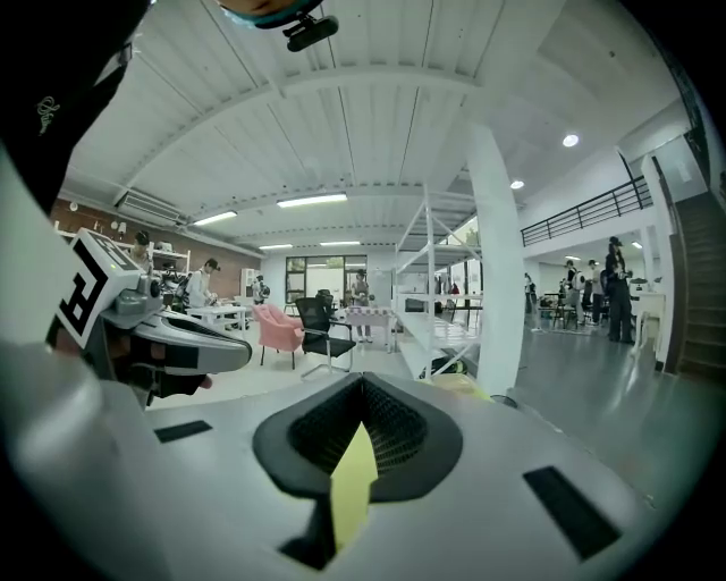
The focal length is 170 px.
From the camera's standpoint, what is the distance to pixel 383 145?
72.45 inches

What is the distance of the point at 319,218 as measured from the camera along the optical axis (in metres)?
4.268

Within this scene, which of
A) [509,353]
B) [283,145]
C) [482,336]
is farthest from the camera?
[283,145]

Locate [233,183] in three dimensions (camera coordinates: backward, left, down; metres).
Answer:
(-2.345, 2.315, -1.923)

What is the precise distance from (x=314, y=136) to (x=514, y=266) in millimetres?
2534

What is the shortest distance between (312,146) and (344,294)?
165.16 inches

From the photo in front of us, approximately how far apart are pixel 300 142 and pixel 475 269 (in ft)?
25.117

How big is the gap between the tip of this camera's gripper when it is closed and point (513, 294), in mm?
1473

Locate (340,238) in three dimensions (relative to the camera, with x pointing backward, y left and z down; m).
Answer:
(-5.190, 0.657, -1.600)

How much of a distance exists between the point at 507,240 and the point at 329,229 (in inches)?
186.40

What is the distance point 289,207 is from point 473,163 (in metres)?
3.648

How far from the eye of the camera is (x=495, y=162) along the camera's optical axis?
1034 millimetres

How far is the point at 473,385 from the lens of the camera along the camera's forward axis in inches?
22.69

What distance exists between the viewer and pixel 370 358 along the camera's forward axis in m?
2.782

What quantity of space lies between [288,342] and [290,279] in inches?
147.42

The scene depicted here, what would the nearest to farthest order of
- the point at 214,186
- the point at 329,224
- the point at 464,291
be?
1. the point at 214,186
2. the point at 329,224
3. the point at 464,291

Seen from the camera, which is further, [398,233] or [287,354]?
[398,233]

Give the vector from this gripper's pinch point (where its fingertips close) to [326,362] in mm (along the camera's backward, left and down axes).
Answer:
(-2424, 553, 1082)

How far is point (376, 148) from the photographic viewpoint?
1887 millimetres

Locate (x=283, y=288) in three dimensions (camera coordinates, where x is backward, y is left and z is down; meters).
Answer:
(-5.649, 2.747, -0.045)

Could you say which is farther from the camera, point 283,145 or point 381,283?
point 381,283

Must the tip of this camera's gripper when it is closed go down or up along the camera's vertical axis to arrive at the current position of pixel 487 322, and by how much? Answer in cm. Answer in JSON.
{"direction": "down", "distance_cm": 21.1}

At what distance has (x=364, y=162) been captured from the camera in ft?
7.189

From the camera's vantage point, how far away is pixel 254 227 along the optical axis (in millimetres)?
4555

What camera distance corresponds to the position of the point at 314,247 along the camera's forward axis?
5.451 metres

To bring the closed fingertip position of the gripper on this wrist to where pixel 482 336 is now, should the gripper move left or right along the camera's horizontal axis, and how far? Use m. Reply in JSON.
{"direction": "right", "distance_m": 1.015}
